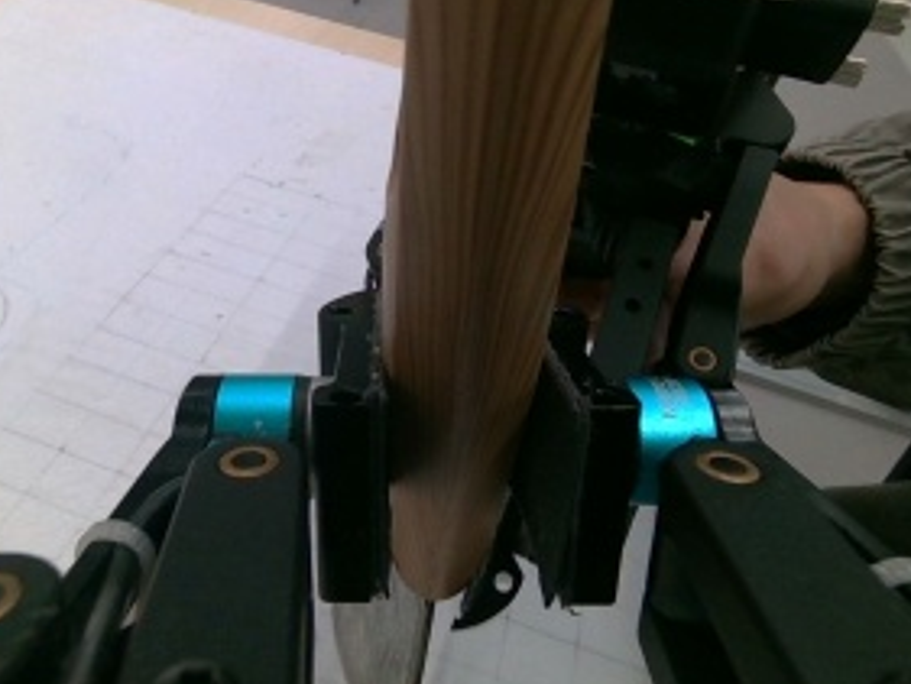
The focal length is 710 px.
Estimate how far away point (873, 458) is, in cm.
122.2
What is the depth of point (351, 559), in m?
0.08
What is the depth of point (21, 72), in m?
0.44
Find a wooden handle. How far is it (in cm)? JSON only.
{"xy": [510, 1], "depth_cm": 5.8}
